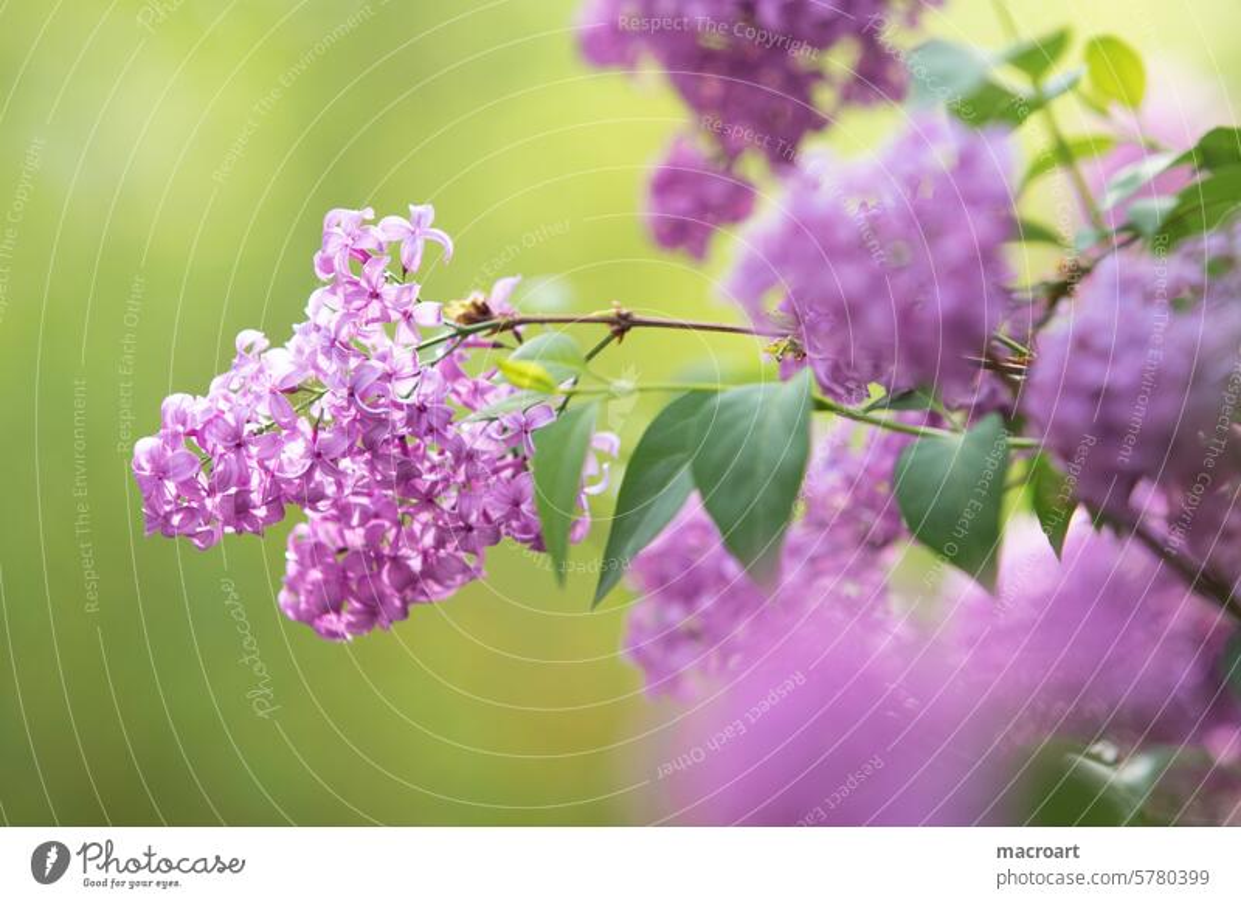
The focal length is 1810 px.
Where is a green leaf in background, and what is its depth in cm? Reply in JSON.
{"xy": [653, 486], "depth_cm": 50.7}
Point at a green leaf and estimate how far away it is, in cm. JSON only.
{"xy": [754, 466], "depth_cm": 48.2}
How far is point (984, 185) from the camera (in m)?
0.469
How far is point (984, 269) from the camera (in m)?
0.465
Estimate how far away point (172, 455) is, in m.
0.497
